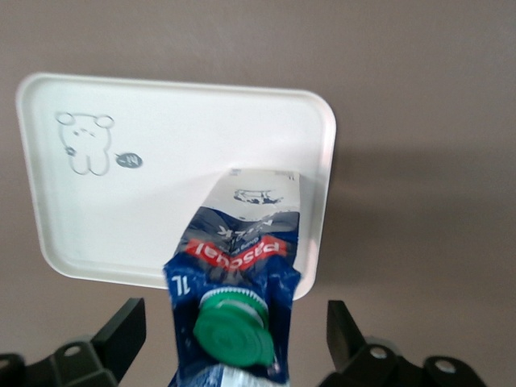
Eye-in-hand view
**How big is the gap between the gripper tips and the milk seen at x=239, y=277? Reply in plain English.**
Distance is 2.8 centimetres.

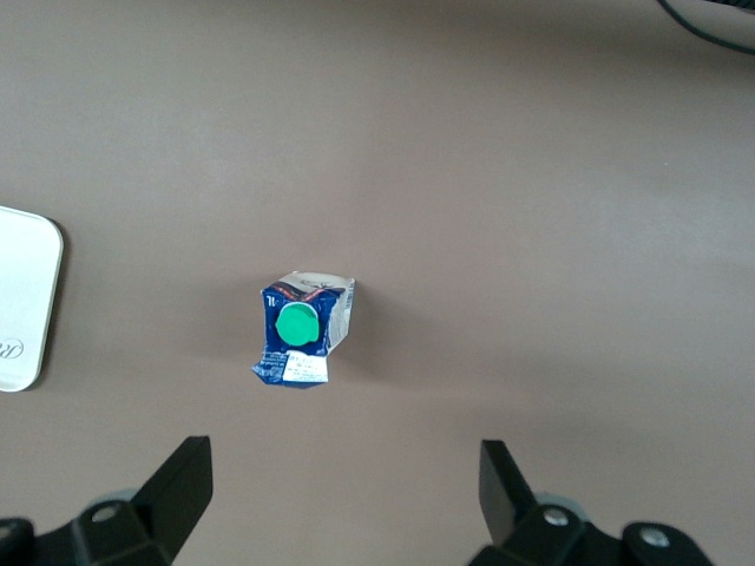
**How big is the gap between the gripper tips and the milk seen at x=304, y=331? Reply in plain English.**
Distance is 20.0 centimetres.

